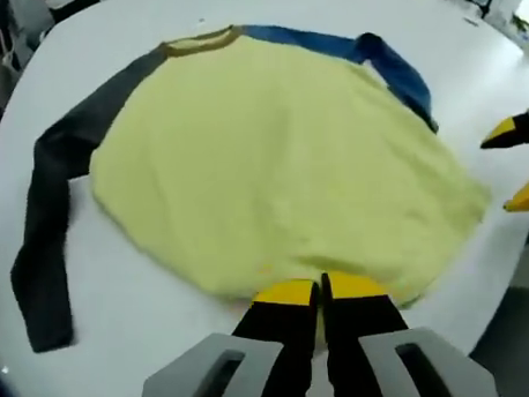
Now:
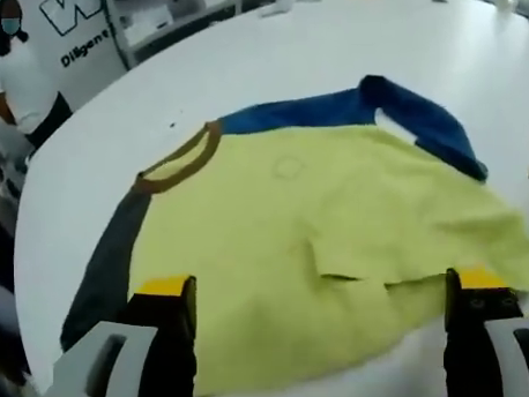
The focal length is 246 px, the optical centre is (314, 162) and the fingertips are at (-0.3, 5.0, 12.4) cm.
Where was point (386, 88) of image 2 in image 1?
[379, 45]
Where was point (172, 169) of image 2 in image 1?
[193, 44]
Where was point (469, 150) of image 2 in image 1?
[428, 107]
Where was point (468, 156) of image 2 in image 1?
[426, 109]
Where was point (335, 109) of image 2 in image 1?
[334, 46]
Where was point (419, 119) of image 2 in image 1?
[396, 72]
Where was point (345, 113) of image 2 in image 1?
[341, 52]
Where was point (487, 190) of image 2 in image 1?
[437, 140]
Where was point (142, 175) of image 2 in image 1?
[164, 44]
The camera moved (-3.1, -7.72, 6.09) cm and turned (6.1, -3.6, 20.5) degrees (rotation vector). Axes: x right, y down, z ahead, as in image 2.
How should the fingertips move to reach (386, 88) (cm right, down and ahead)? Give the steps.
In image 1: (379, 45)
Lens distortion: large, but it mostly cancels out here
Without the rotation = (379, 45) rotated by (-6.1, 3.6, -20.5) degrees = (353, 57)
Parallax in x = 353 − 386 = -33 px
Pixels from centre = 353 − 314 = 39 px
Depth = (focal length × move right − pixels from centre × move ahead) ÷ parallax = (246 × (-3.1) − 39 × 6.09) ÷ (-33) = (-762.6 − 237.51) ÷ (-33) = -1000.11 ÷ (-33) = 30.3 cm
Right of the camera ≈ 9.4 cm
Down from the camera ≈ -9.8 cm
Offset = (right, down, depth) − fingertips = (9.4, -9.8, 30.3) − (-0.3, 5.0, 12.4) = (9.7, -14.8, 17.9) cm
Between the fingers? no
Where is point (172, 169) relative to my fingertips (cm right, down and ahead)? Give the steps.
In image 1: (193, 44)
Lens distortion: too large to triangulate
Depth ≈ 25.8 cm
Right of the camera ≈ -16.9 cm
Down from the camera ≈ 0.7 cm
Offset = (right, down, depth) − fingertips = (-16.9, 0.7, 25.8) − (-0.3, 5.0, 12.4) = (-16.6, -4.3, 13.4) cm
Between the fingers? no
